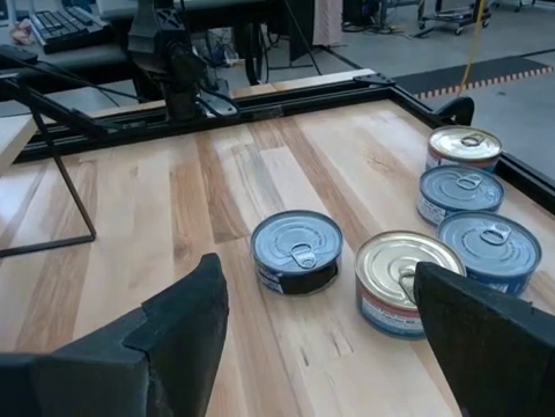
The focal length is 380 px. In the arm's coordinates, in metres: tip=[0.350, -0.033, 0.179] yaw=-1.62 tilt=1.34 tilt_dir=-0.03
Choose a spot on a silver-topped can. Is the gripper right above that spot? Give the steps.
Silver-topped can: pixel (461, 145)
Going straight down, the gripper lands: below the image
Error right in the image ≈ 0.189 m
Error up in the image ≈ 0.343 m
Image right, in the arm's axes = (cos(yaw), sin(yaw)) = (cos(-1.62), sin(-1.62)) = (-0.049, -0.999)
Image up, in the arm's axes = (-sin(yaw), cos(yaw)) = (0.999, -0.049)
Move = error right × image right + error up × image up = 0.189 × (-0.049, -0.999) + 0.343 × (0.999, -0.049) = (0.333, -0.206) m
New position = tip + move = (0.350, -0.033) + (0.333, -0.206) = (0.683, -0.239) m
Length of the move = √(0.333² + (-0.206)²) = 0.392 m
Lined up (within 0.02 m)? 0.392 ≥ 0.02, so no
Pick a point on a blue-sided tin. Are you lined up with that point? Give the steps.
Blue-sided tin: pixel (497, 248)
Going straight down, the gripper lands: below the image
Error right in the image ≈ 0.160 m
Error up in the image ≈ 0.171 m
Image right, in the arm's axes = (cos(yaw), sin(yaw)) = (cos(-1.62), sin(-1.62)) = (-0.049, -0.999)
Image up, in the arm's axes = (-sin(yaw), cos(yaw)) = (0.999, -0.049)
Move = error right × image right + error up × image up = 0.160 × (-0.049, -0.999) + 0.171 × (0.999, -0.049) = (0.163, -0.168) m
New position = tip + move = (0.350, -0.033) + (0.163, -0.168) = (0.513, -0.201) m
Length of the move = √(0.163² + (-0.168)²) = 0.234 m
Lined up (within 0.02 m)? 0.234 ≥ 0.02, so no
